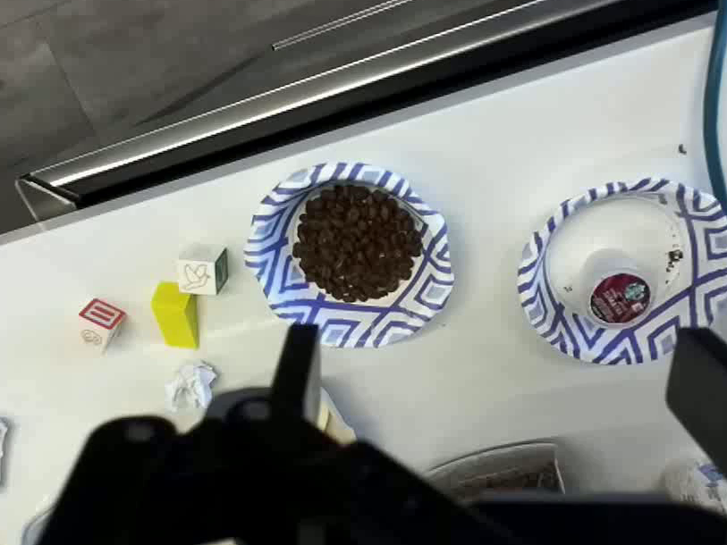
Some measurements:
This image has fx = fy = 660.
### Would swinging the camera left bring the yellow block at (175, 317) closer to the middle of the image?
yes

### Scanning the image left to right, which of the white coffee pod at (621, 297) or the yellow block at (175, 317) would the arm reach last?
the white coffee pod

